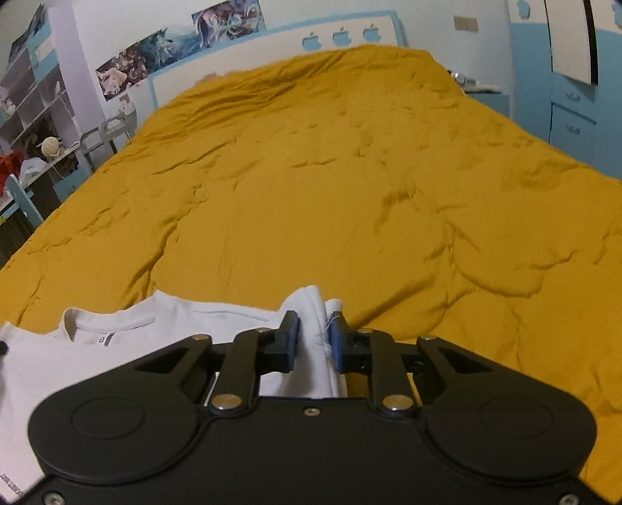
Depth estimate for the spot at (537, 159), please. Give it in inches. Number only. 13
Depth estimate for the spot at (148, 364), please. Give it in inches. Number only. 3
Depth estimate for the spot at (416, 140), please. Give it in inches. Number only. 18
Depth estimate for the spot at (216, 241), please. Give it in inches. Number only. 13
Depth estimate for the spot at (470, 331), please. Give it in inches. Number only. 6
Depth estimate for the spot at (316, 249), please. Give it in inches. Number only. 11
